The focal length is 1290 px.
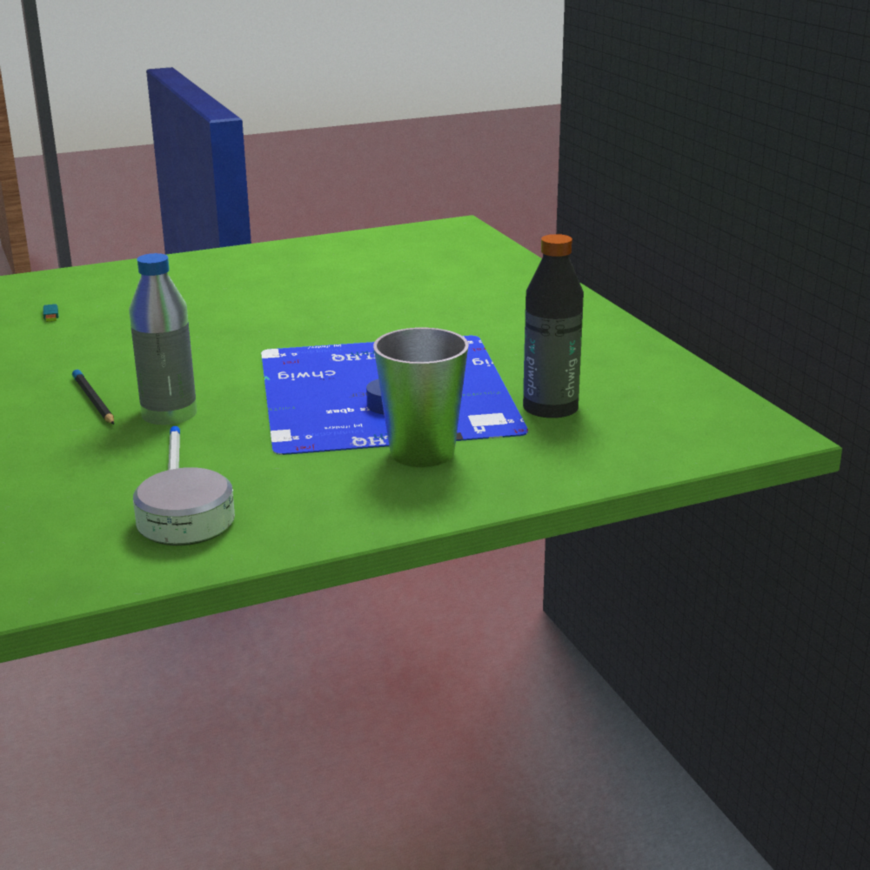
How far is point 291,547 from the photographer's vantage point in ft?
3.579

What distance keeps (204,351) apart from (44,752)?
87.5 cm

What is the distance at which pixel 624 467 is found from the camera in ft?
3.997

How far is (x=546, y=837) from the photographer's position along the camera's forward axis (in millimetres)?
1851

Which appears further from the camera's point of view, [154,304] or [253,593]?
[154,304]

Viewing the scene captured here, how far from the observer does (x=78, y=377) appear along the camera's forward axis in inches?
54.97

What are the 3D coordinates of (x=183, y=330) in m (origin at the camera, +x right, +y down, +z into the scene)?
(-0.251, -0.104, 1.281)

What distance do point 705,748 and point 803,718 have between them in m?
0.279

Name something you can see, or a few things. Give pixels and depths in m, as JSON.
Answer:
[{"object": "pencil", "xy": [174, 448], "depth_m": 1.241}, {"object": "bottle", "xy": [552, 333], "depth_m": 1.277}]

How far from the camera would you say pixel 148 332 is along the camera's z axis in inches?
49.85

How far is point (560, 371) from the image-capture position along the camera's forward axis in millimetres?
1296

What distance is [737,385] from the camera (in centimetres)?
138.8

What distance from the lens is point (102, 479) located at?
120.3cm

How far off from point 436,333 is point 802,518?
60.8 centimetres

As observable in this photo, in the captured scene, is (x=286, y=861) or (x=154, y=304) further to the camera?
(x=286, y=861)

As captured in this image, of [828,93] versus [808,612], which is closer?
[828,93]

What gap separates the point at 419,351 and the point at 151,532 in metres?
0.316

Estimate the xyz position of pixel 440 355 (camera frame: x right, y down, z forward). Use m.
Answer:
(0.005, -0.077, 1.237)
